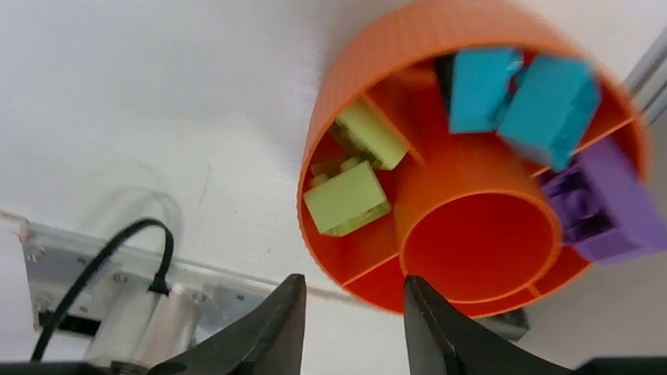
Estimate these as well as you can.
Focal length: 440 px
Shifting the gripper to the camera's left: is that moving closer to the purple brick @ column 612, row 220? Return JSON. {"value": "no"}
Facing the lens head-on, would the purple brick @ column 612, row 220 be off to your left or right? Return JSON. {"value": "left"}
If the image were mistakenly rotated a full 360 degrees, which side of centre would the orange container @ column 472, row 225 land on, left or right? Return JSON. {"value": "right"}
